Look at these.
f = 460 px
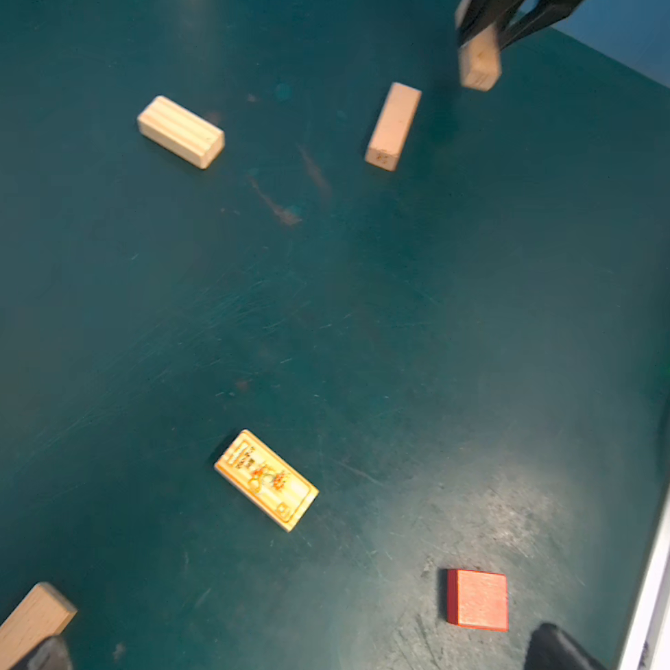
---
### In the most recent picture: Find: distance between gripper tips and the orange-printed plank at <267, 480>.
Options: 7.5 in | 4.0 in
7.5 in

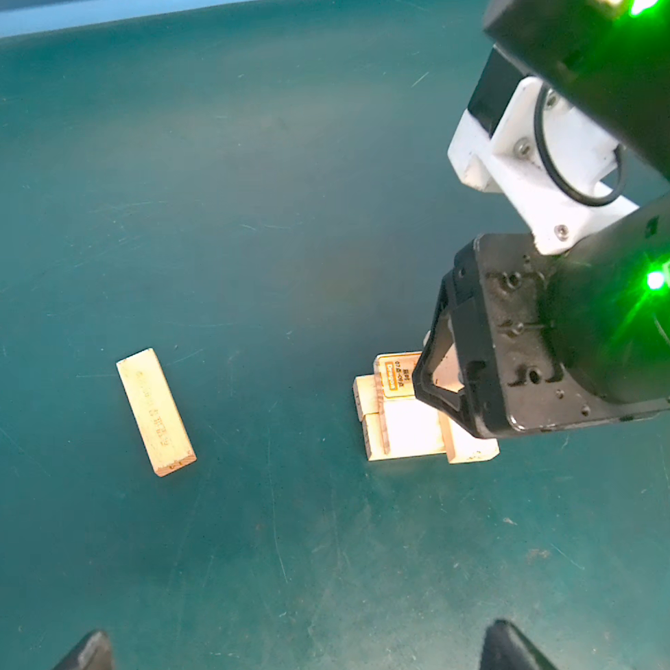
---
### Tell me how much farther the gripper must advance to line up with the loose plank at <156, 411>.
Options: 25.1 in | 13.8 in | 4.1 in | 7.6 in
7.6 in

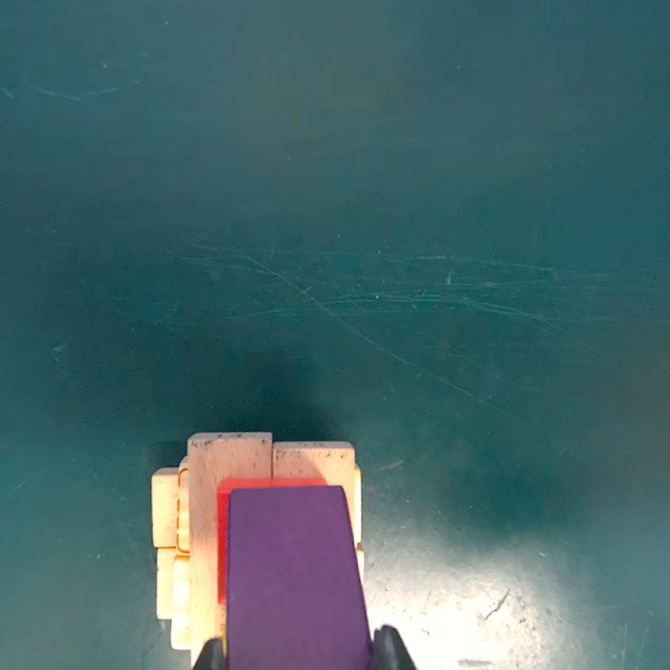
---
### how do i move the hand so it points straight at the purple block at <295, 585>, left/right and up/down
Right by 0.1 in, up by 0.1 in

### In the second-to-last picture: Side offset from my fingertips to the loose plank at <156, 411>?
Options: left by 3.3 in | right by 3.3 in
left by 3.3 in

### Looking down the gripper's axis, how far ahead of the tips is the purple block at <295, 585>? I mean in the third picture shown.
0.5 in

